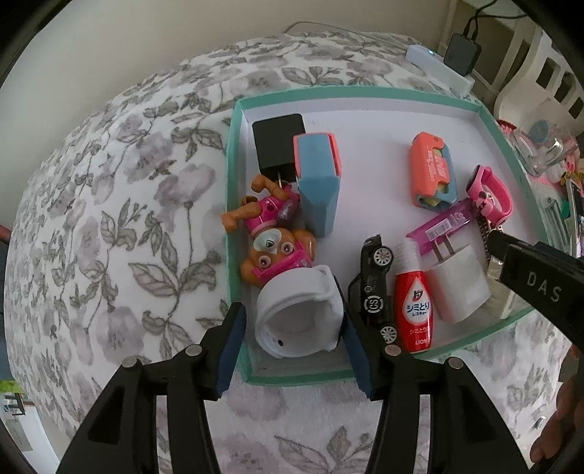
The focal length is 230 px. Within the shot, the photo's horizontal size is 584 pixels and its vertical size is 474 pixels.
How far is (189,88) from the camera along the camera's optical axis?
24.2cm

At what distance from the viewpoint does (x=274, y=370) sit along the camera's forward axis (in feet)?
0.453

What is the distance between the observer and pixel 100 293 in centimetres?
17.1

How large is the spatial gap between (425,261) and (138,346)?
24.9 cm

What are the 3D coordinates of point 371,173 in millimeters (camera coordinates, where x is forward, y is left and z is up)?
(171, -67, 64)

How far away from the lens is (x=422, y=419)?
114mm

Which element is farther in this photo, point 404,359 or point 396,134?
point 396,134

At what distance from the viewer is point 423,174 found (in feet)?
0.470

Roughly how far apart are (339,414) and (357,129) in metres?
0.241

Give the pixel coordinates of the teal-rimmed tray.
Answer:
(234, 204)

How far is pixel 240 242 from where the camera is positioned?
0.474 feet

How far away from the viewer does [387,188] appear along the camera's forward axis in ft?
0.543

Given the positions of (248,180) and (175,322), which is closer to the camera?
(175,322)

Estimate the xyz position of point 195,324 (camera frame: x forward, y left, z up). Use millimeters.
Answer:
(155, 73, -57)

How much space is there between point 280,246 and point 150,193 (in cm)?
16.5

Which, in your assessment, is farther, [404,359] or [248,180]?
[248,180]

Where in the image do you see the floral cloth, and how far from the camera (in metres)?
[110,219], 0.194 metres

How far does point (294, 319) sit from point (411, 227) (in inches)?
4.43

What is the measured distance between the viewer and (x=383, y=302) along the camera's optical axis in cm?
11.4
